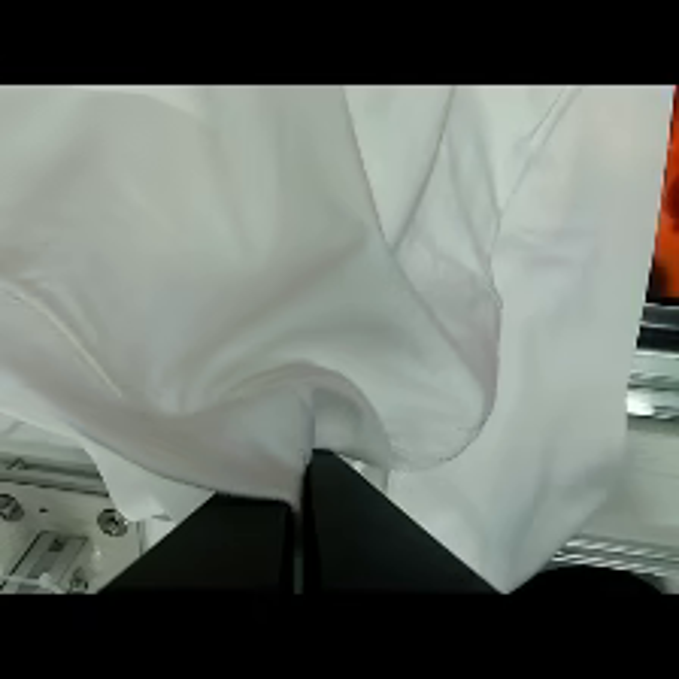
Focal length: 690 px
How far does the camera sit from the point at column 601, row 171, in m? 0.305 m
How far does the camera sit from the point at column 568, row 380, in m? 0.355 m
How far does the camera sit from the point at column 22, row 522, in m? 0.472 m
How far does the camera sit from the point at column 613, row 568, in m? 0.404 m
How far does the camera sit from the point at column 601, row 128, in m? 0.295 m
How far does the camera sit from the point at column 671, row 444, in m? 0.363 m
